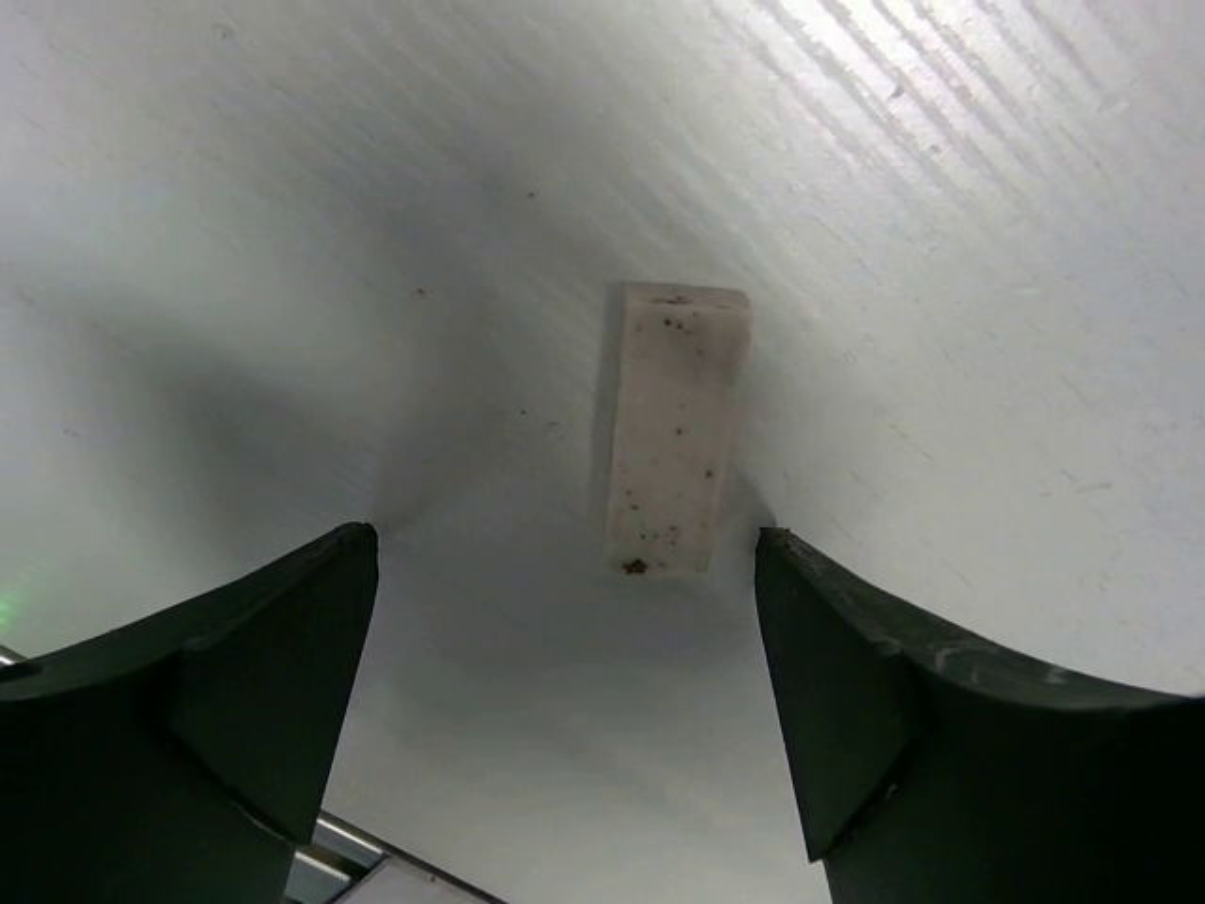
**Question:** Give an estimate of the overall length of the speckled white eraser at column 676, row 424. Answer in cm. Leave out the unit.
**Answer:** 5.4

**Question:** How far is it from the speckled white eraser at column 676, row 424 over to the table at column 980, row 283 (cm)? Leave out the unit.
**Answer:** 5.6

**Question:** How far should the jaws open to grab the speckled white eraser at column 676, row 424 (cm)? Leave out the unit.
**Answer:** 2.0

